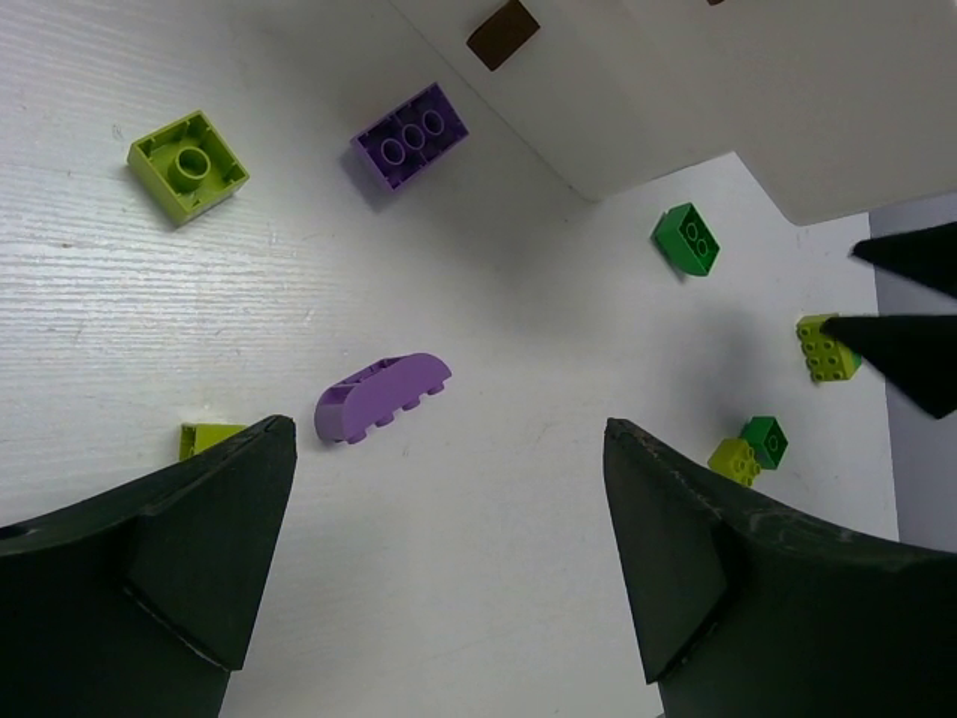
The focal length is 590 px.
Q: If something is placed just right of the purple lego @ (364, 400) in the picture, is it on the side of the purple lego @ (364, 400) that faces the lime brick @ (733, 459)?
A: yes
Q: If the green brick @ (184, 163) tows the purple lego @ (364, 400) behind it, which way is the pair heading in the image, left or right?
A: left
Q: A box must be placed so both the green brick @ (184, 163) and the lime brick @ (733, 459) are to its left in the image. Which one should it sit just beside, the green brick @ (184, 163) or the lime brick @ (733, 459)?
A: the lime brick
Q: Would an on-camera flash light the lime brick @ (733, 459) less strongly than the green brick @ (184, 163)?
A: yes
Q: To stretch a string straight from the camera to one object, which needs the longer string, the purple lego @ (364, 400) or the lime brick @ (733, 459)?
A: the lime brick
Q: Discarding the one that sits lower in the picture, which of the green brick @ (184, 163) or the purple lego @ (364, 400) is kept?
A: the green brick
